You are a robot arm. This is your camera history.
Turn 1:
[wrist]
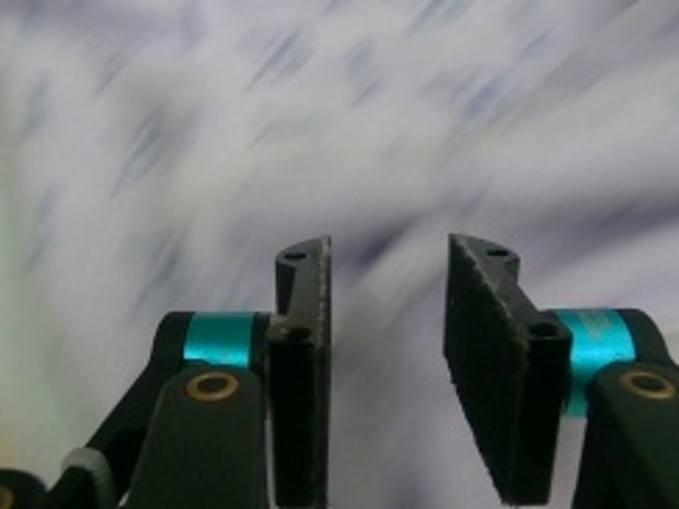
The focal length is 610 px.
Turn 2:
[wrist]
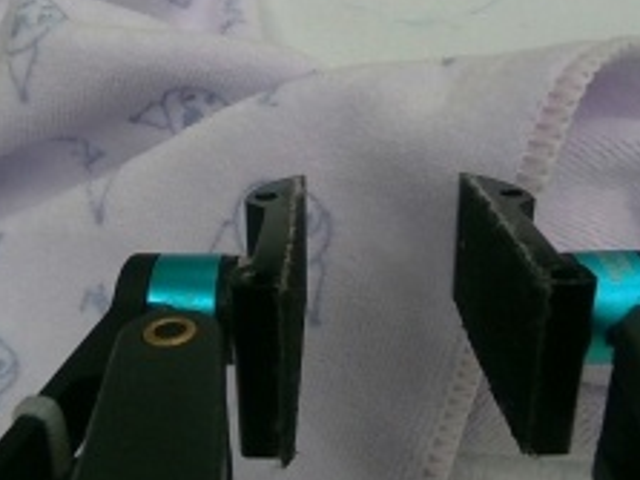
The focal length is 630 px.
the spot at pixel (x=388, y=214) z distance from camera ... 13.2 cm
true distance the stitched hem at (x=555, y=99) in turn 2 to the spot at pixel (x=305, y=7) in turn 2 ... 13.4 cm
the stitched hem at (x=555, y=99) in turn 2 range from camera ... 11.6 cm
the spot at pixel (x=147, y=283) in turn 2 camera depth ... 8.2 cm
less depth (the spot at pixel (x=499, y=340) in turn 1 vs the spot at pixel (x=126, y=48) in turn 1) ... the spot at pixel (x=499, y=340) in turn 1
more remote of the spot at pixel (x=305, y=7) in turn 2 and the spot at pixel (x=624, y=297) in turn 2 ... the spot at pixel (x=305, y=7) in turn 2
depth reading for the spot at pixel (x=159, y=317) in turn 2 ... 7.3 cm
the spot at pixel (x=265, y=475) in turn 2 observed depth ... 12.9 cm
